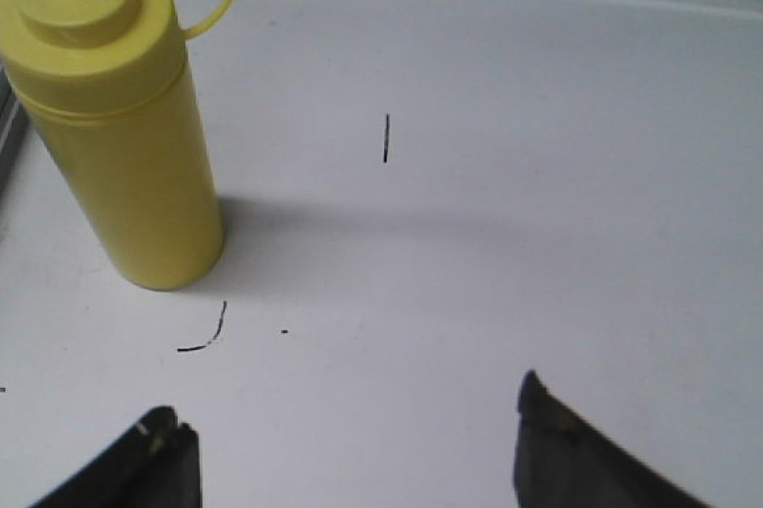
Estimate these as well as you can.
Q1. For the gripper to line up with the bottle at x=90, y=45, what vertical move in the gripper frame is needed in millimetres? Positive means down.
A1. -66

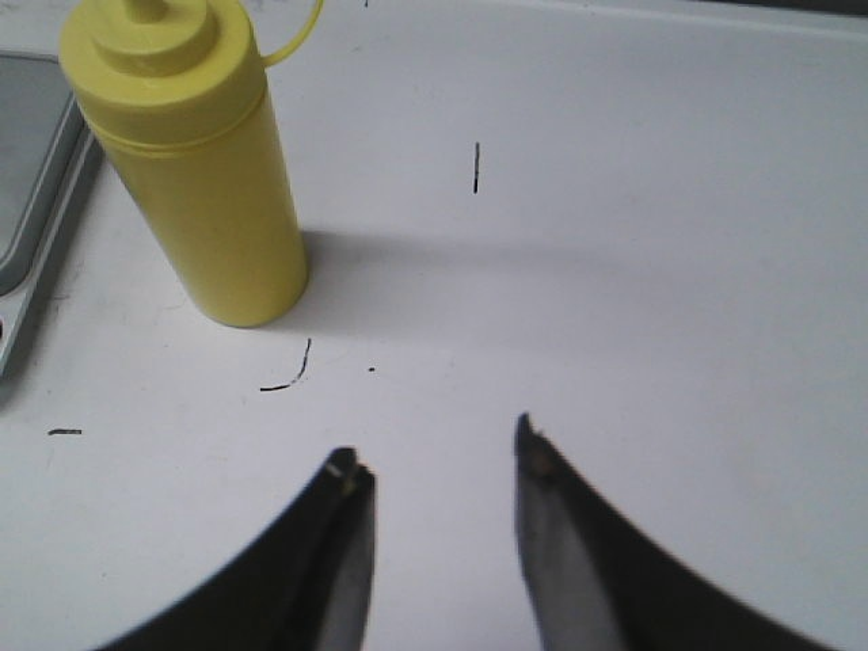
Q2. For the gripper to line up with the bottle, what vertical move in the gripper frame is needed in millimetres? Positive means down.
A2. -66

